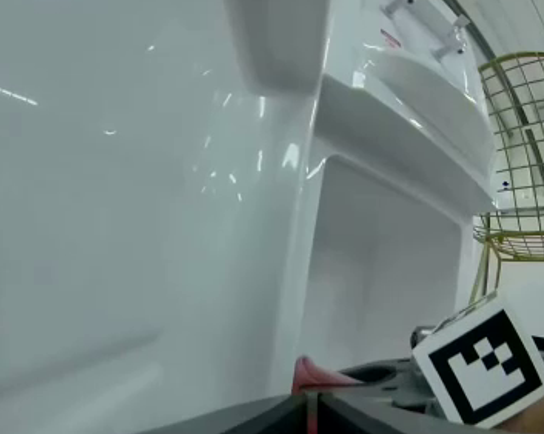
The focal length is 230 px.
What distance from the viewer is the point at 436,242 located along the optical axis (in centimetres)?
28.2

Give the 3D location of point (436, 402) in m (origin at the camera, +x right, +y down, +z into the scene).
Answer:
(0.089, 0.096, 0.079)

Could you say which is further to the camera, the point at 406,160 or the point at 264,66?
the point at 406,160

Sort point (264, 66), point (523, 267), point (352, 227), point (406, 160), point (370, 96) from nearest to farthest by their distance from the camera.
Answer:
point (264, 66) → point (370, 96) → point (406, 160) → point (352, 227) → point (523, 267)

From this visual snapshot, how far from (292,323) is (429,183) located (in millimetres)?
216

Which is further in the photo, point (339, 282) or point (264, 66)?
point (339, 282)

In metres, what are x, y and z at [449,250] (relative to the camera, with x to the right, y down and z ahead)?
(0.241, 0.033, 0.263)

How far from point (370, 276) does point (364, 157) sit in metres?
0.24

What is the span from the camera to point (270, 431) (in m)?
0.06

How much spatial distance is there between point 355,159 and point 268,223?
0.411 ft

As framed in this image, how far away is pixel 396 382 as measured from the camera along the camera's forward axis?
4.85 inches

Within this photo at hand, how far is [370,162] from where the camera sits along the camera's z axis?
0.21 meters

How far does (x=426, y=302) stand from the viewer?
271 mm

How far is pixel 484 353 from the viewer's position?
76mm

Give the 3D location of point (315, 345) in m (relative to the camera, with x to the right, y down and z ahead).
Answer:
(0.065, 0.201, 0.322)

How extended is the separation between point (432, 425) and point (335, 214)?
29.1 centimetres

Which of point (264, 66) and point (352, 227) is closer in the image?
point (264, 66)

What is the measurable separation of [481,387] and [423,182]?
8.41 inches

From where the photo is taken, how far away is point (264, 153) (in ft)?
0.42

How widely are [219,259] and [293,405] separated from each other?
0.07 m

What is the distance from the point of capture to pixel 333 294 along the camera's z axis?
35.1cm

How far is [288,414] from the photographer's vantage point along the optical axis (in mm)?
69

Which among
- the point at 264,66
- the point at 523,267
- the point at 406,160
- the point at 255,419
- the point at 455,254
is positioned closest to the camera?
the point at 255,419
